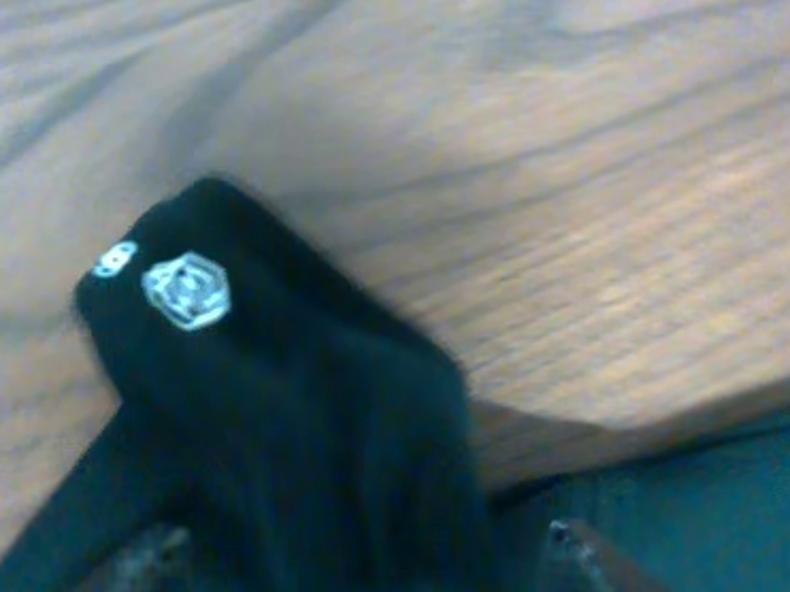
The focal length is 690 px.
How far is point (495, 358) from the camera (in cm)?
17.8
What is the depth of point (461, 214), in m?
0.19
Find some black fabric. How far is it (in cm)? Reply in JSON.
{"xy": [282, 441], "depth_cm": 15.7}
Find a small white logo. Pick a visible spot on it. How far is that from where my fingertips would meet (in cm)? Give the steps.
Where the fingertips would meet: pixel (362, 556), depth ≈ 9.5 cm
Small white logo: pixel (186, 288), depth ≈ 16.9 cm
Ahead = object depth − fingertip depth = 16.9 − 9.5 = 7.4 cm
Right of the fingertips ≈ -4.4 cm
Down from the fingertips ≈ -3.9 cm
Straight-line distance = √(ahead² + right² + down²) = √(7.4² + (-4.4)² + (-3.9)²) = 9.5 cm
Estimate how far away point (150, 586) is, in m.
0.08
